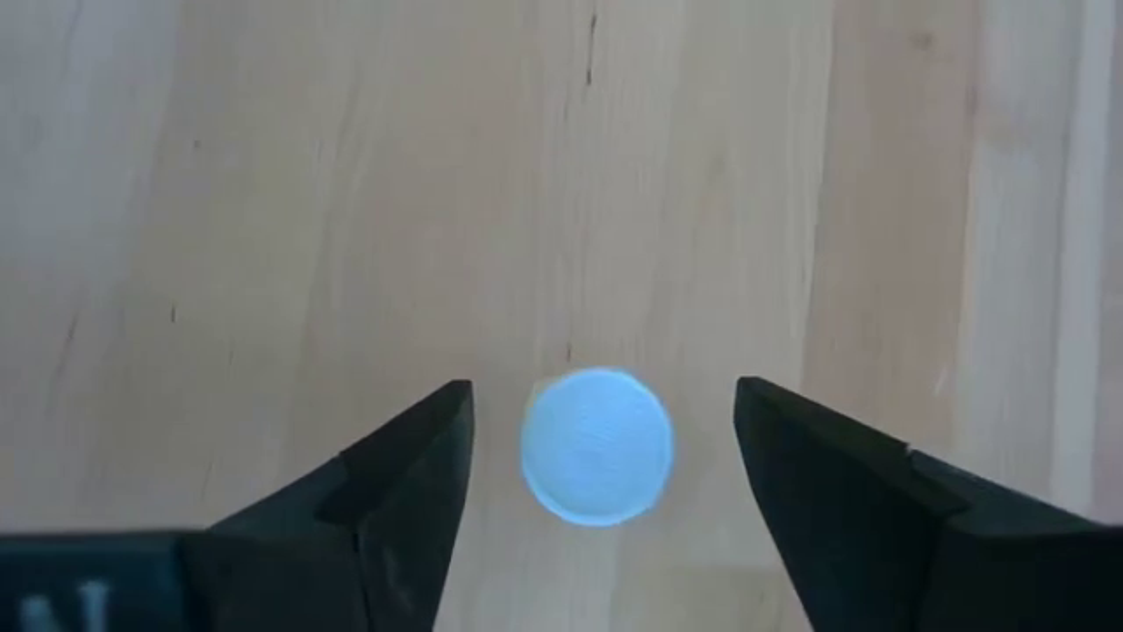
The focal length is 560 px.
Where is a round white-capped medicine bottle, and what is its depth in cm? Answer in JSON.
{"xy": [597, 446], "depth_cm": 9.5}
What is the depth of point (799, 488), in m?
0.086
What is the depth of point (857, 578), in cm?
7.4
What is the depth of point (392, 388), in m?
0.151
